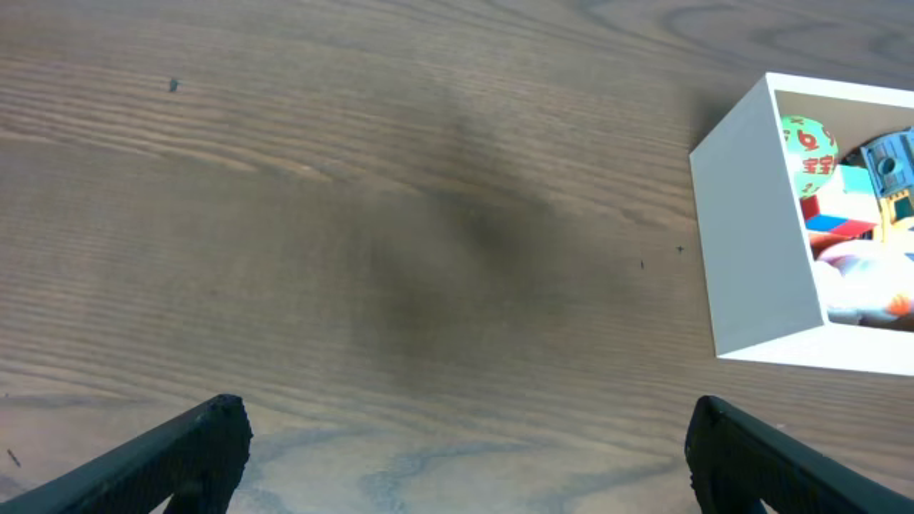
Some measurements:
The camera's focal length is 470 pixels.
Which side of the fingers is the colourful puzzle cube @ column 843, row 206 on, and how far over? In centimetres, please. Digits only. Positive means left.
-29.0
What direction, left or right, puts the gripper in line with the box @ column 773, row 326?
right
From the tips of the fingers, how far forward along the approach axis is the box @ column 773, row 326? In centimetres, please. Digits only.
17.4
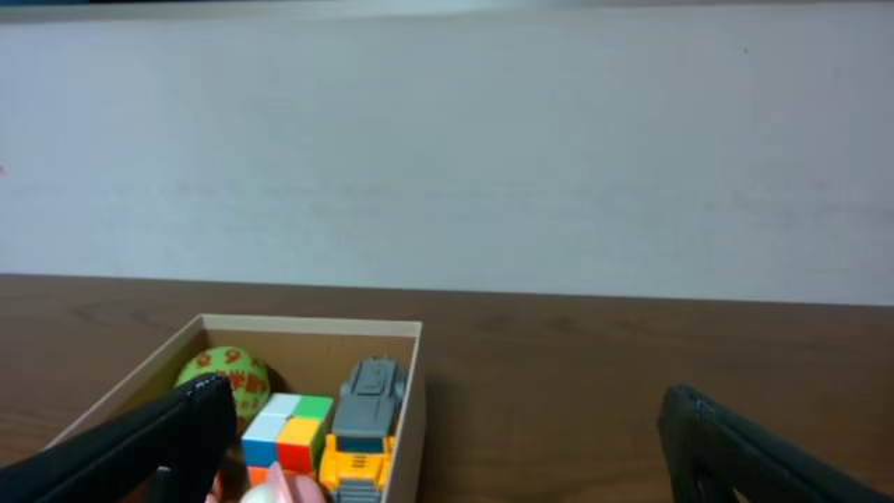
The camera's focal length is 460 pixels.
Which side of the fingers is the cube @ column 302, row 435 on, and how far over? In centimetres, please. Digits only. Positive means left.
9.6
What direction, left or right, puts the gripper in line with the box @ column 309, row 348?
left
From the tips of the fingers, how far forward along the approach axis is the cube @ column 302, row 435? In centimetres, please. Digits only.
15.2
